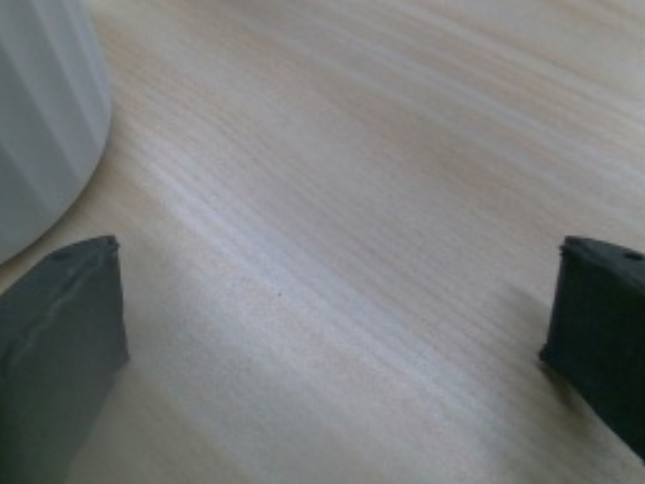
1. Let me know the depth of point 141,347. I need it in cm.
about 10.2 cm
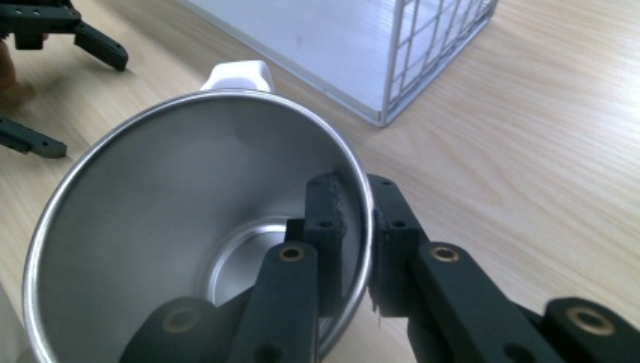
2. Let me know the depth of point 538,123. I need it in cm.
about 22.7 cm
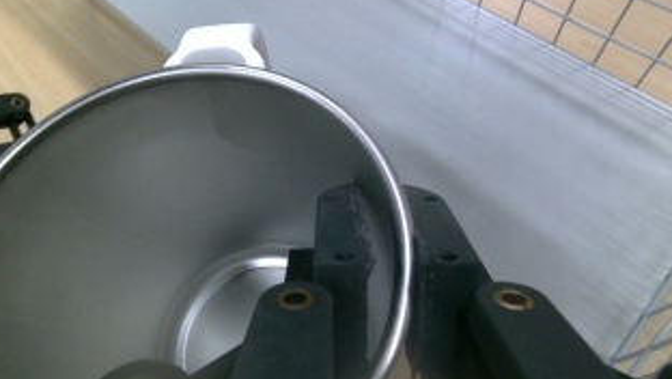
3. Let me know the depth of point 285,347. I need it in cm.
about 6.0 cm
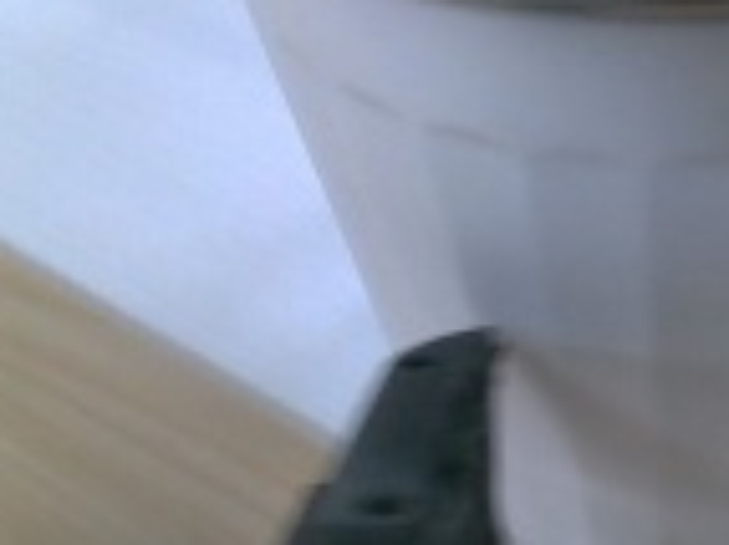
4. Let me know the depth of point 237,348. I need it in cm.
about 19.1 cm
